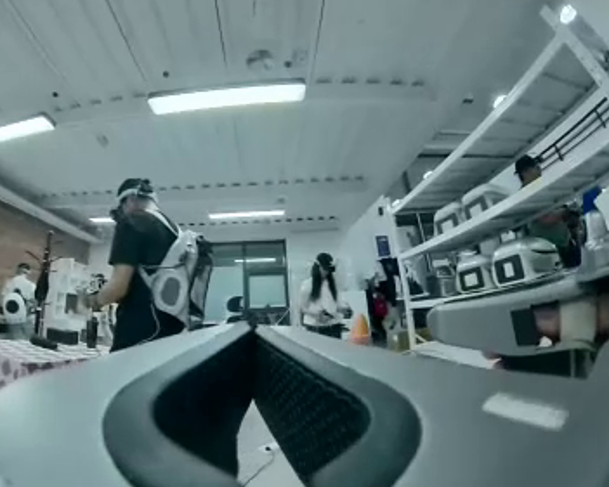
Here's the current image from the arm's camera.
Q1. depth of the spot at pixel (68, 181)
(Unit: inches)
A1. Maybe 112.2in.

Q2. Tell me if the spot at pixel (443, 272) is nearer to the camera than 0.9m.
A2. no

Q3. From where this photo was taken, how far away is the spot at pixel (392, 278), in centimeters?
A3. The depth is 550.5cm.

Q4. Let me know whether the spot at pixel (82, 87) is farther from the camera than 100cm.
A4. yes

